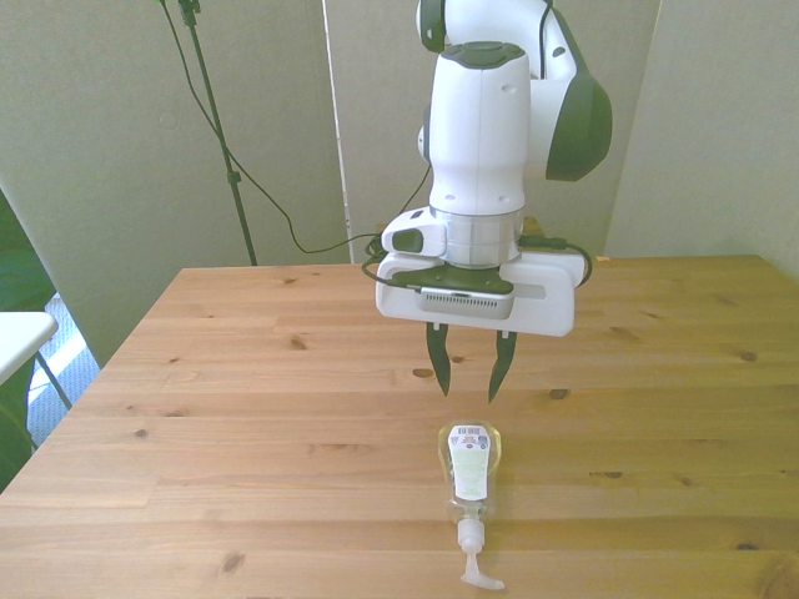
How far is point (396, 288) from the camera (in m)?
0.50
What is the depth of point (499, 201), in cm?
41.6
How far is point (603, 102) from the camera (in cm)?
45.4
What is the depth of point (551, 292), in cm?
45.4
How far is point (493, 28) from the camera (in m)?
0.58
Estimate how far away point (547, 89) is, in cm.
46.1
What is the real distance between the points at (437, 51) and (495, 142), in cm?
49.6
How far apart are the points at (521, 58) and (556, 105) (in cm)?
8.6
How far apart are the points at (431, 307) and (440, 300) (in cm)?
1.3
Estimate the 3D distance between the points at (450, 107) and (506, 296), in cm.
17.9
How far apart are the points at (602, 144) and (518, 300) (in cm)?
16.6
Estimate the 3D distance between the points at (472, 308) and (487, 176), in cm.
13.6
